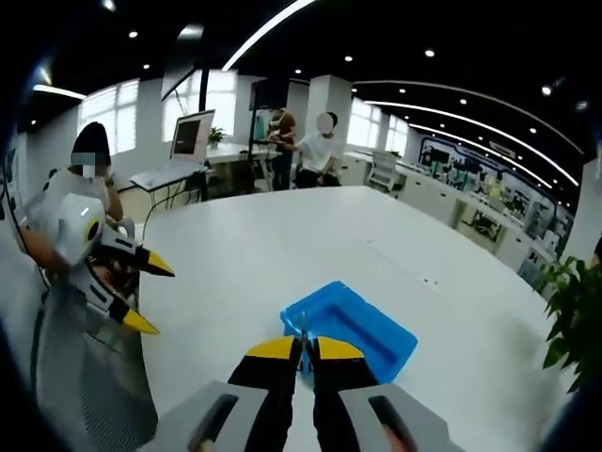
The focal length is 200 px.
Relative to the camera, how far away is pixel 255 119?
155.8cm

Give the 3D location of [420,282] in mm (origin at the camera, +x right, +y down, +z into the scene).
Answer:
(287, 106, 418)

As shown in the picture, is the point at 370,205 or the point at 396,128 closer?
the point at 370,205

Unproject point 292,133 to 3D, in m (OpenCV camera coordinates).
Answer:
(-0.147, -1.382, 2.323)

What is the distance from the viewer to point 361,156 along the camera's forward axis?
3193mm

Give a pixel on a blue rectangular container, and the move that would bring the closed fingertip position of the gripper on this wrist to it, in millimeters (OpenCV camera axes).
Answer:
[362, 330], offset (92, 86, 163)

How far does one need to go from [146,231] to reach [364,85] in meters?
5.098

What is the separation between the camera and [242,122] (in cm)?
378.6

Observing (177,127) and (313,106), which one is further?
(313,106)

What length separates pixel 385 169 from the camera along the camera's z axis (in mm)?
2653

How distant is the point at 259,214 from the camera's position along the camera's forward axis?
2.074 ft

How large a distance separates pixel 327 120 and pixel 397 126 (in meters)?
4.860

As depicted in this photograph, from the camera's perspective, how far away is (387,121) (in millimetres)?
5111

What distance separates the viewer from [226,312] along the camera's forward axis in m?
0.298

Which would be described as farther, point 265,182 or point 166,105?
point 166,105

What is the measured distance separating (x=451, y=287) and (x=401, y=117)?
21.974 feet

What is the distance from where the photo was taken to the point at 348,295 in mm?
306

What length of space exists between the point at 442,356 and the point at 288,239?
44.8 cm
